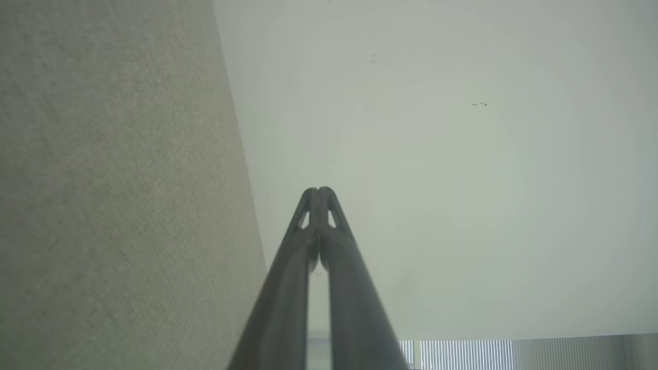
Can the camera see the pale wall right now? -> yes
